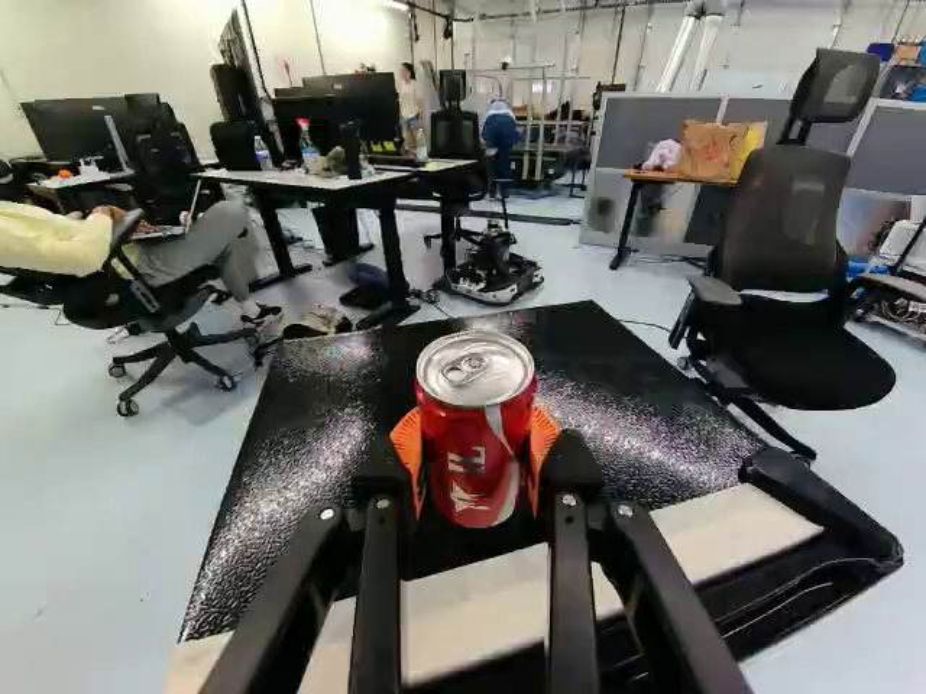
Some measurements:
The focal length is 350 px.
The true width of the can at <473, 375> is 52 millimeters.
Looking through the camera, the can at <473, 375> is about 161 millimeters away.
